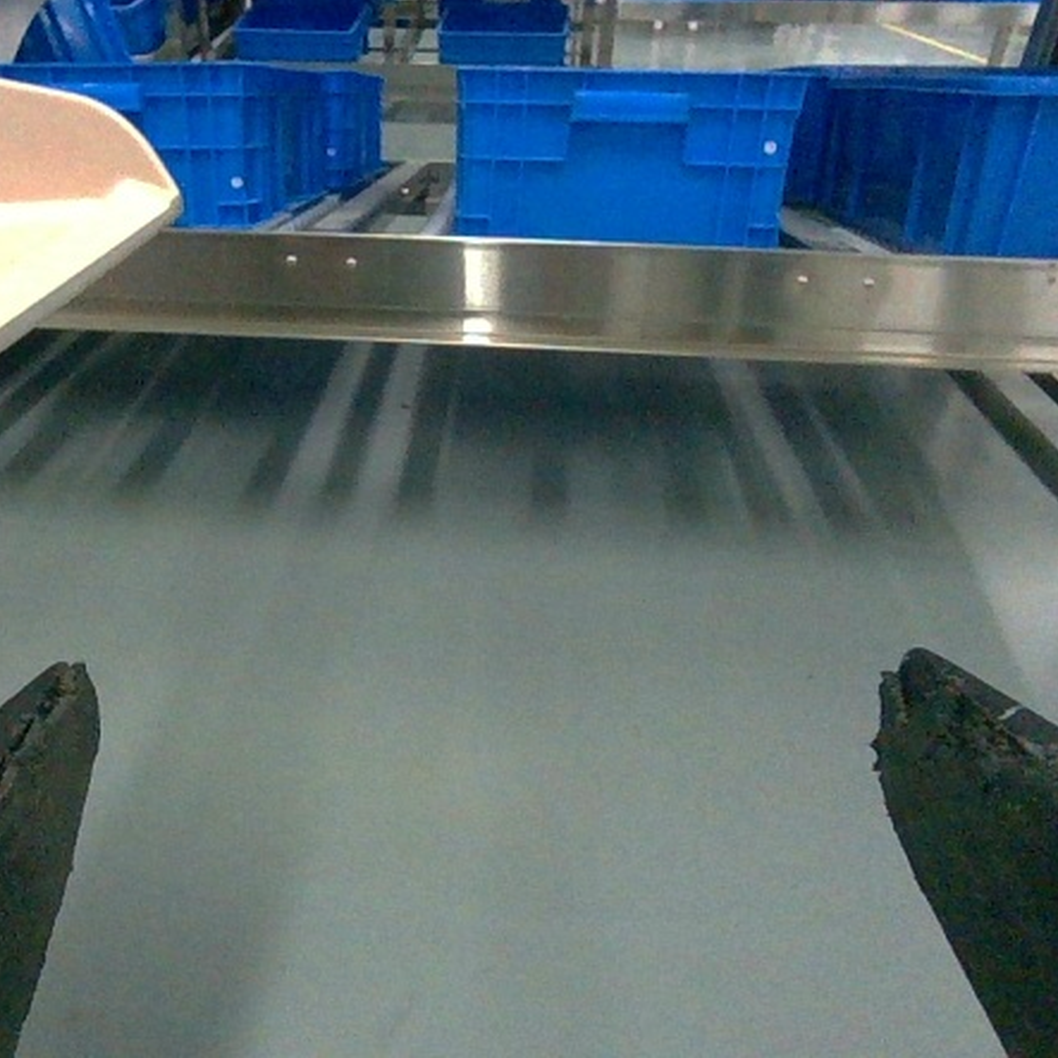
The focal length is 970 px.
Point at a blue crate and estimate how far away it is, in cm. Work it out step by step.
Position in the image: (603, 156)
Edge pixels: (459, 155), (787, 159)
Apparent size = √((787 − 459)² + (159 − 155)²) = 328 px
Actual size ≈ 31.5 cm
Depth = focal length × actual size ÷ apparent size = 970 × 31.5 ÷ 328 = 93.2 cm
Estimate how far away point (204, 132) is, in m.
1.000
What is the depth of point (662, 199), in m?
0.945
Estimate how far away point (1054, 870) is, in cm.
7.6
